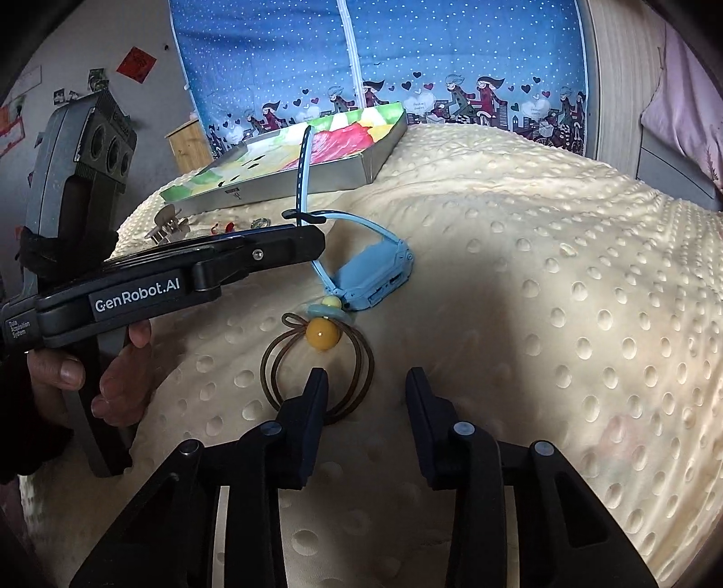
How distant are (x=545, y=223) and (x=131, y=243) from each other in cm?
54.0

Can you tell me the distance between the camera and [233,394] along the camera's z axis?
0.128 m

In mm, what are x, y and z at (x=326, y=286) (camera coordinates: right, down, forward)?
(-21, -11, 158)

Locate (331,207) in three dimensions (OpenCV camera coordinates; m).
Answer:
(-0.029, -0.088, 0.240)

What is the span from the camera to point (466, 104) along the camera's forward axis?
0.629m

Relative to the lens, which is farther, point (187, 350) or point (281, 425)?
point (187, 350)

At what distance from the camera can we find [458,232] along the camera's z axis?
16.8cm

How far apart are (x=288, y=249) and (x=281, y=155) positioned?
1.225 feet

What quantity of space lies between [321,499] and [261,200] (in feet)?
1.000

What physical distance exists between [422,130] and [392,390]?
39.3cm

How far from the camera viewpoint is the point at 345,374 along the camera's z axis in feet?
0.414

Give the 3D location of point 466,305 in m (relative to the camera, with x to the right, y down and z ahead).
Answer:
(0.053, 0.000, 0.135)

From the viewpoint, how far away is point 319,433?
88mm

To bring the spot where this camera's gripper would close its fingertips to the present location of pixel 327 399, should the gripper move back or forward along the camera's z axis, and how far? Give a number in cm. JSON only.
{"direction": "back", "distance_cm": 2.1}

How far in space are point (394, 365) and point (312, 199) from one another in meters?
0.202

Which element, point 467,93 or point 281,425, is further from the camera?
point 467,93

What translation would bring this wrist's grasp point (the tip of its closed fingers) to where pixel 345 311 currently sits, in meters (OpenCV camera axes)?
(-0.011, -0.033, 0.022)

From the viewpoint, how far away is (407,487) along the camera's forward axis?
0.086 meters

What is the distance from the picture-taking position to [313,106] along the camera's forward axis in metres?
0.767

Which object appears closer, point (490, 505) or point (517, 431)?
point (490, 505)

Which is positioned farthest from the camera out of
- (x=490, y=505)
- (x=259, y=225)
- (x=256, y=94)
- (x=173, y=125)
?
(x=173, y=125)

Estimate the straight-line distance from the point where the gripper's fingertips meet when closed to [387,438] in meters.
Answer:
0.033

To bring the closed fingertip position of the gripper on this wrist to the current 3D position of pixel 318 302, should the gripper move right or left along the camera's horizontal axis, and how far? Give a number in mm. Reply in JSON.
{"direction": "left", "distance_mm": 28}

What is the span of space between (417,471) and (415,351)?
0.055m

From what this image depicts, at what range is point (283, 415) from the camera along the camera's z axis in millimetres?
86

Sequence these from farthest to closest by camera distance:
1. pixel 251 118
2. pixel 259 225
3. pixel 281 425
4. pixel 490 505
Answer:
pixel 251 118, pixel 259 225, pixel 281 425, pixel 490 505

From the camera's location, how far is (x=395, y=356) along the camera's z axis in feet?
0.417
